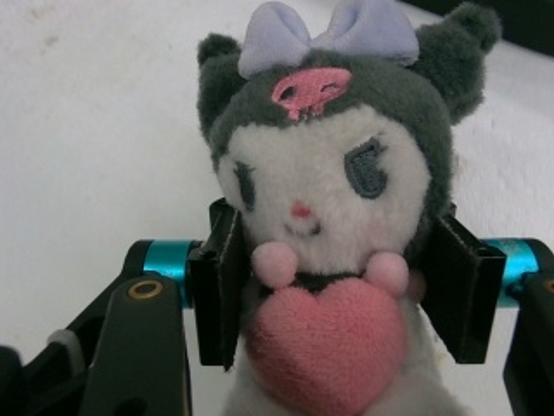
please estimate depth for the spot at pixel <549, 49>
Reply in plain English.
The spot at pixel <549, 49> has a depth from the camera of 19.1 centimetres.
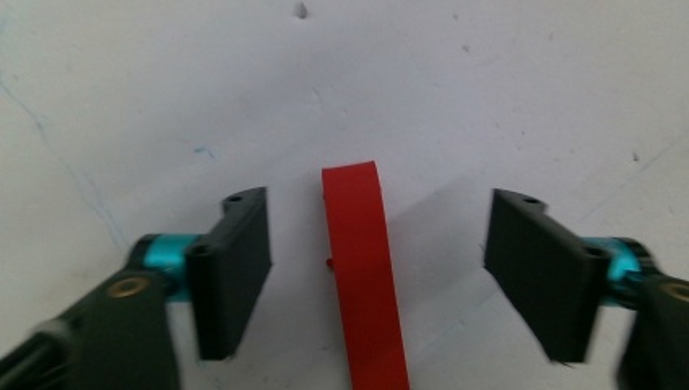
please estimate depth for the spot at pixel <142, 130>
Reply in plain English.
The spot at pixel <142, 130> has a depth from the camera of 11.4 centimetres.
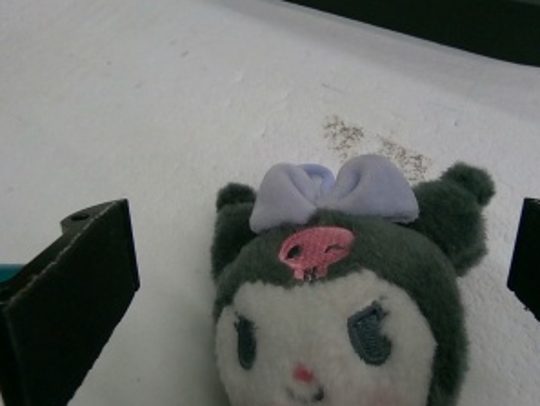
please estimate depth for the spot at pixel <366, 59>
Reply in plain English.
The spot at pixel <366, 59> has a depth from the camera of 20.7 centimetres.
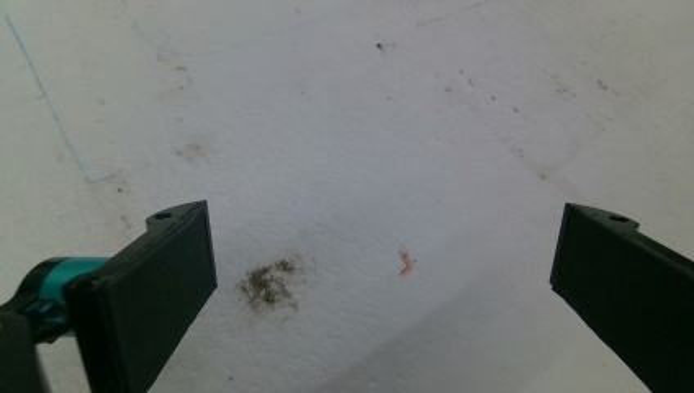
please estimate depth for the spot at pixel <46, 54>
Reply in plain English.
The spot at pixel <46, 54> has a depth from the camera of 18.0 centimetres.
